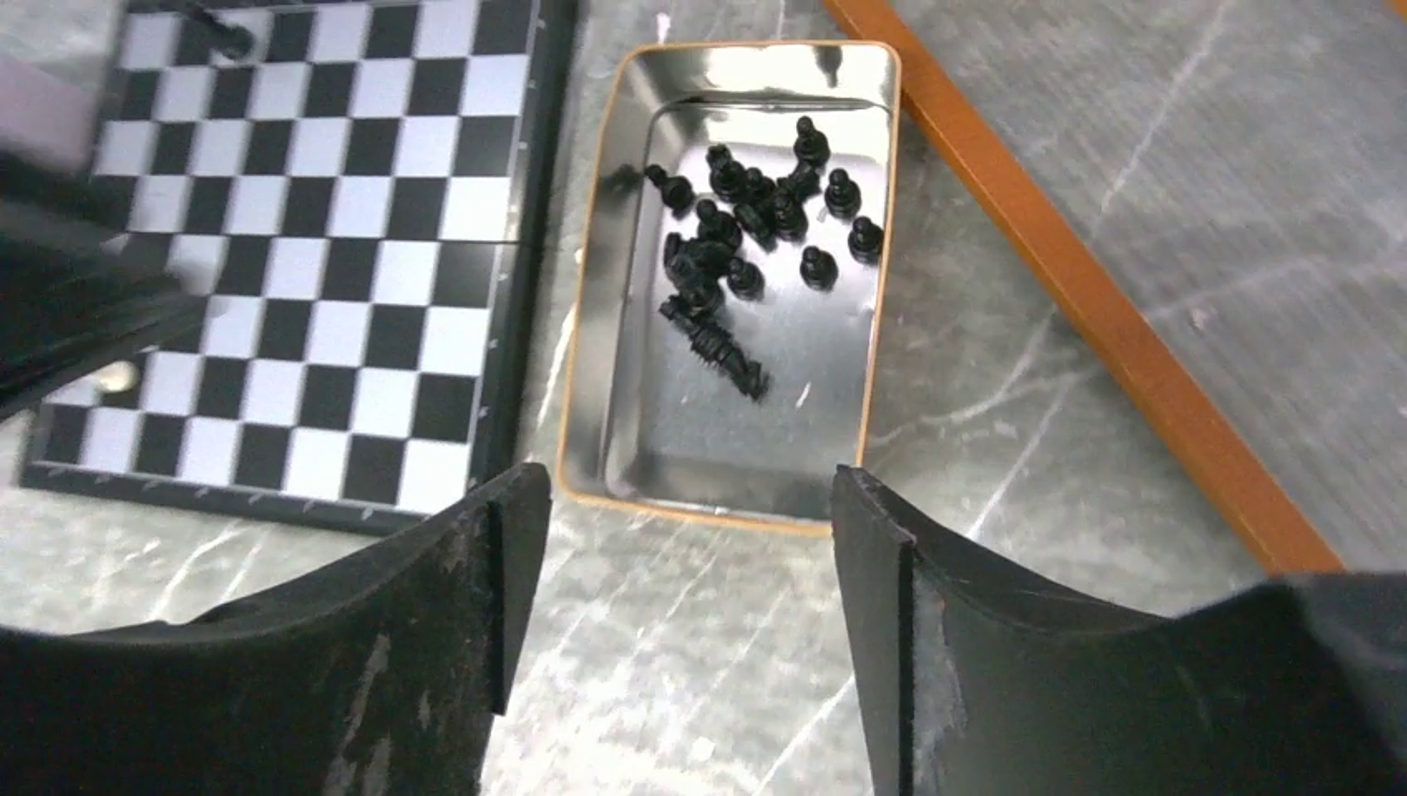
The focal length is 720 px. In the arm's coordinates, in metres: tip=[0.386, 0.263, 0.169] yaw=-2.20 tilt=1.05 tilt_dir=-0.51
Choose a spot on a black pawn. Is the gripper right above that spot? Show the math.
Black pawn: at (842, 191)
Spot straight below the gripper: (784, 500)
Offset right in the image: about 0.029 m
Offset up in the image: about 0.130 m
Image right, in the arm's axes = (cos(yaw), sin(yaw)) = (cos(-2.20), sin(-2.20)) = (-0.589, -0.808)
Image up, in the arm's axes = (-sin(yaw), cos(yaw)) = (0.808, -0.589)
Move = offset right * image right + offset up * image up = 0.029 * (-0.589, -0.808) + 0.130 * (0.808, -0.589) = (0.088, -0.100) m
Target = tip + move = (0.386, 0.263) + (0.088, -0.100) = (0.474, 0.163) m
Distance to move = sqrt(0.088^2 + (-0.100)^2) = 0.133 m
Lined up (within 0.02 m)? 0.133 >= 0.02, so no
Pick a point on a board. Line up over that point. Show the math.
Board: at (329, 166)
Spot straight below the gripper: (784, 500)
Offset right in the image: about -0.228 m
Offset up in the image: about 0.169 m
Image right, in the arm's axes = (cos(yaw), sin(yaw)) = (cos(-2.20), sin(-2.20)) = (-0.589, -0.808)
Image up, in the arm's axes = (-sin(yaw), cos(yaw)) = (0.808, -0.589)
Move = offset right * image right + offset up * image up = -0.228 * (-0.589, -0.808) + 0.169 * (0.808, -0.589) = (0.271, 0.085) m
Target = tip + move = (0.386, 0.263) + (0.271, 0.085) = (0.657, 0.348) m
Distance to move = sqrt(0.271^2 + 0.085^2) = 0.284 m
Already lined up (within 0.02 m)? 0.284 >= 0.02, so no
